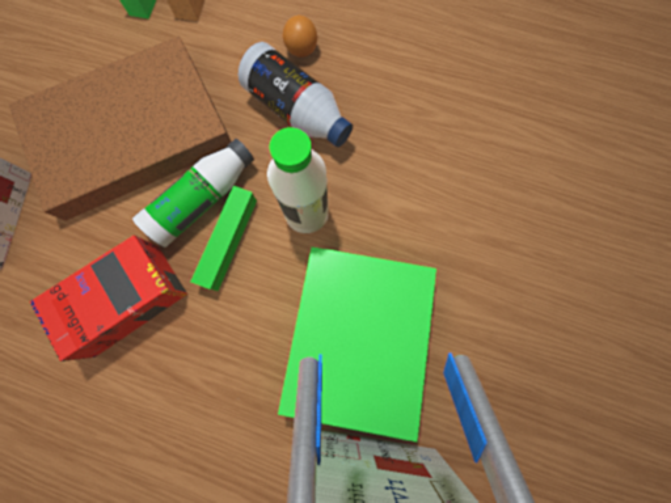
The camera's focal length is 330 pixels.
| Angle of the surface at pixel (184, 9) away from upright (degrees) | 0 |
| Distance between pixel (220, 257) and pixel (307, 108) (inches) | 7 |
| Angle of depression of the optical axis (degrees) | 77 |
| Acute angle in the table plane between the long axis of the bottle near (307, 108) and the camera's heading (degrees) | 49 |
